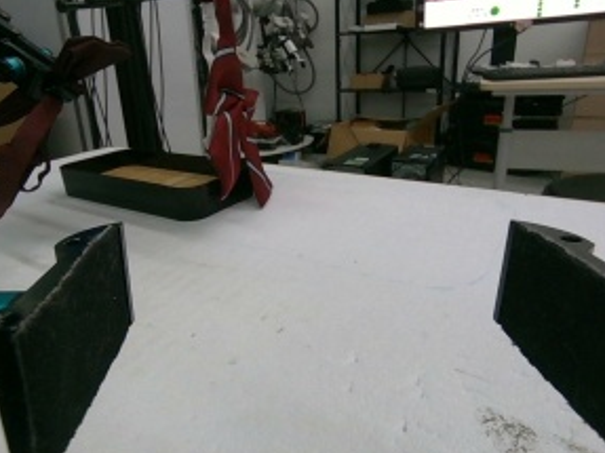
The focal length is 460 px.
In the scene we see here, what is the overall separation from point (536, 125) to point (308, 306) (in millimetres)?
2529

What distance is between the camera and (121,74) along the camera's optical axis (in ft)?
4.480

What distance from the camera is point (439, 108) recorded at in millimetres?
2629

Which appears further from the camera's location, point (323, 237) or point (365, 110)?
point (365, 110)

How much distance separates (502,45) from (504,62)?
0.058 m

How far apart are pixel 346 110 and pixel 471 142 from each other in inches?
39.71

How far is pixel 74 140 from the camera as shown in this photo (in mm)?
2090

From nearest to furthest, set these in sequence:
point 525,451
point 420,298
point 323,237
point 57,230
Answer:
point 525,451, point 420,298, point 323,237, point 57,230

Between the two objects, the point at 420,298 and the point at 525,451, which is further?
the point at 420,298

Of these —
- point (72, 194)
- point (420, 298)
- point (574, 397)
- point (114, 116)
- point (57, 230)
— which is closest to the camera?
point (574, 397)

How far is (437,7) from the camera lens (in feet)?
5.228

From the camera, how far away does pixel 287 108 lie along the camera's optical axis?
3.613 meters

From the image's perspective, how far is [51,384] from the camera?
0.066 m

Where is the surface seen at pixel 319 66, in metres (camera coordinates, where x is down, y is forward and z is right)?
(-1.178, 3.395, 0.117)

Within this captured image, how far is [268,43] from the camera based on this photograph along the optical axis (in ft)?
10.073

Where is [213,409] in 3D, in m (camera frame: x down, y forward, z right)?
(0.075, 0.183, -0.036)

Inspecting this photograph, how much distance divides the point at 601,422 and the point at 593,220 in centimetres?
32.9

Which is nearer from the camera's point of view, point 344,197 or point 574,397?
point 574,397

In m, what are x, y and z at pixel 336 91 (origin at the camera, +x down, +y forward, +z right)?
(-0.966, 3.318, 0.234)

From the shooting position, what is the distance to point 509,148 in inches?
67.99

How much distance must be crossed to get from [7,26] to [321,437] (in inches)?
13.78

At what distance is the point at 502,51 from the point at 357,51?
178.7cm

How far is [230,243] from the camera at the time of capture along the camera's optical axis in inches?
13.33
